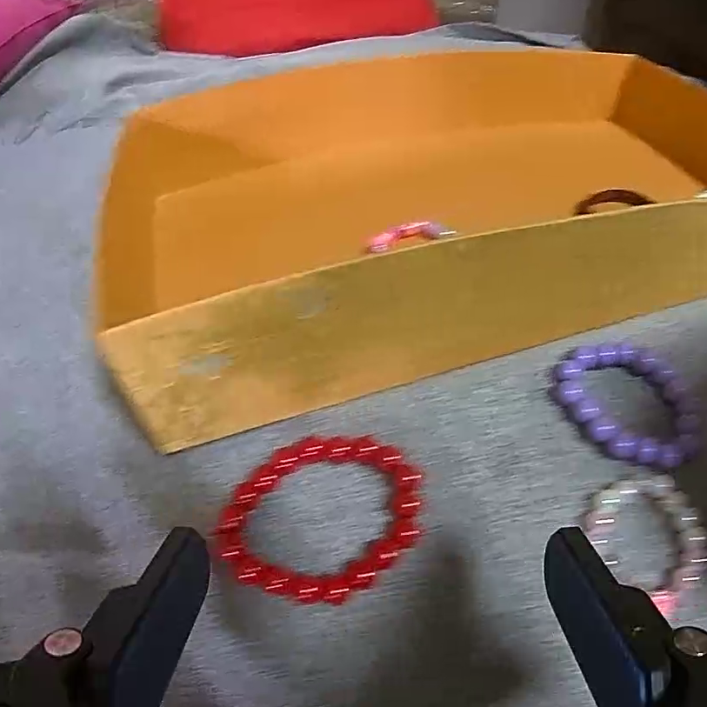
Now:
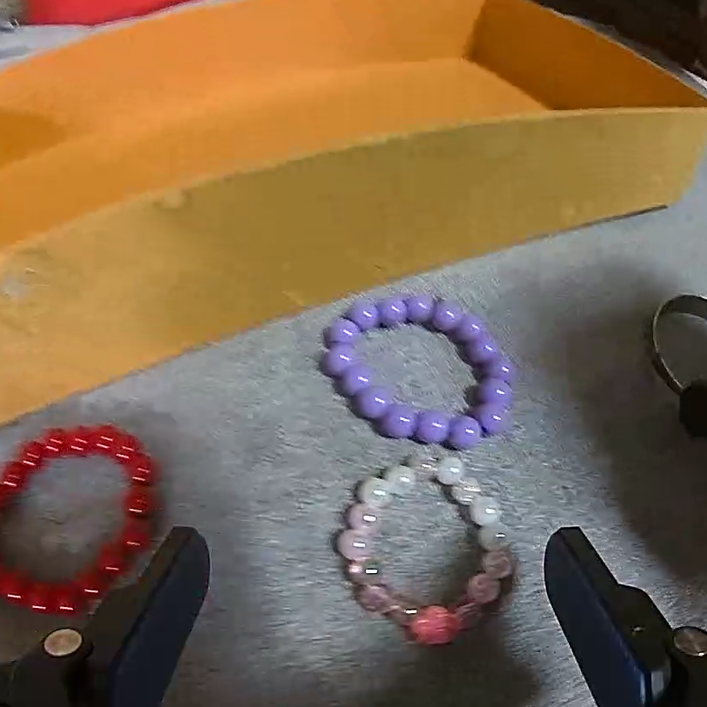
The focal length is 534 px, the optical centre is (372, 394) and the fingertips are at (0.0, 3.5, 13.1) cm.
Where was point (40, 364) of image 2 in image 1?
[304, 376]
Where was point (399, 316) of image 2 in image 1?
[611, 359]
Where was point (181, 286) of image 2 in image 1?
[436, 321]
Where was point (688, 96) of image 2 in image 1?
out of view
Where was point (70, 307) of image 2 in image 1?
[346, 328]
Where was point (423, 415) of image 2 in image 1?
[639, 441]
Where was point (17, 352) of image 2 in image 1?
[288, 363]
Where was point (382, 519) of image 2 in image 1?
[612, 522]
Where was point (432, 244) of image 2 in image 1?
[628, 300]
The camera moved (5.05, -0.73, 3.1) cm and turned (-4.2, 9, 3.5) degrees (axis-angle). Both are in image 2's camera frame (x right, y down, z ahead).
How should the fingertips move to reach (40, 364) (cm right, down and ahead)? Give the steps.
In image 1: (304, 376)
Lens distortion: too large to triangulate
Depth by eye ≈ 13.9 cm
Right of the camera ≈ -10.1 cm
Down from the camera ≈ -0.9 cm
Offset = (right, down, depth) − fingertips = (-10.1, -0.9, 13.9) − (0.0, 3.5, 13.1) = (-10.1, -4.4, 0.8) cm
Between the fingers? no
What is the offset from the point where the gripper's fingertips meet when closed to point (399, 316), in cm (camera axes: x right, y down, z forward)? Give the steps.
In image 1: (611, 359)
Lens distortion: too large to triangulate
Depth by eye ≈ 17.1 cm
Right of the camera = (x − centre x) × depth ÷ focal length = (399 − 372) × 17.1 ÷ 534 = 0.9 cm
Down from the camera = (y − centre y) × depth ÷ focal length = (316 − 394) × 17.1 ÷ 534 = -2.5 cm
Offset = (right, down, depth) − fingertips = (0.9, -2.5, 17.1) − (0.0, 3.5, 13.1) = (0.9, -6.0, 4.0) cm
Between the fingers? no
